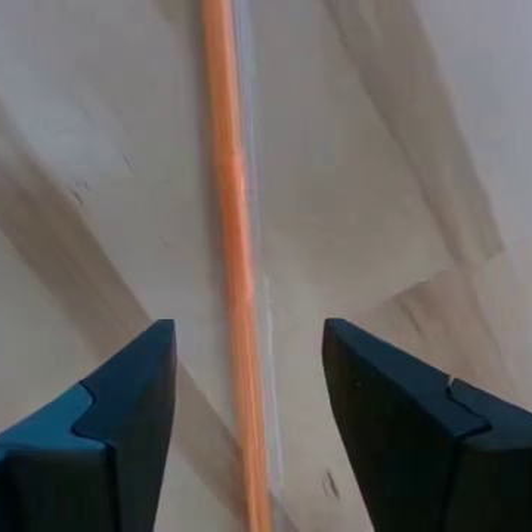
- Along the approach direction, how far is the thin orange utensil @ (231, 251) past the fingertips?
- 0.031 m.
